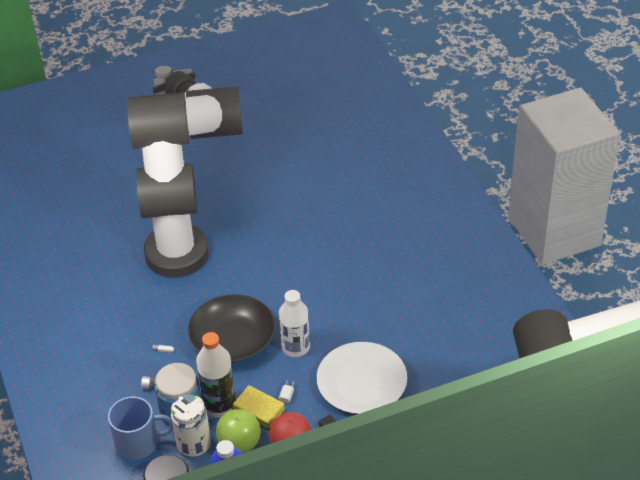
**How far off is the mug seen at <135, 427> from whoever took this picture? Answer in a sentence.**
From where the picture was taken, the mug seen at <135, 427> is about 2.61 metres away.

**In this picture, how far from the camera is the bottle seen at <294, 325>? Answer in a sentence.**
From the viewpoint of this photo, the bottle seen at <294, 325> is 2.65 metres away.

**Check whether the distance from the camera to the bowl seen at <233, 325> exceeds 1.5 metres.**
Yes.

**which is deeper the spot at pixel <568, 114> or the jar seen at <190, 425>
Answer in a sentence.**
Depth comparison of the spot at pixel <568, 114> and the jar seen at <190, 425>: the farther is the spot at pixel <568, 114>.

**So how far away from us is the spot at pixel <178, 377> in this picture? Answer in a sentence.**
Seen from the camera, the spot at pixel <178, 377> lies at a depth of 2.56 metres.

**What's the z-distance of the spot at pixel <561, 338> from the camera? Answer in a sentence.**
The distance between the lens and the spot at pixel <561, 338> is 2.17 metres.

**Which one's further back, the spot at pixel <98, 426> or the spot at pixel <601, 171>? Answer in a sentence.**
From the camera's viewpoint, the farther of the spot at pixel <98, 426> and the spot at pixel <601, 171> is the spot at pixel <601, 171>.

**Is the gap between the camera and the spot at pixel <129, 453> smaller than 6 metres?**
Yes.

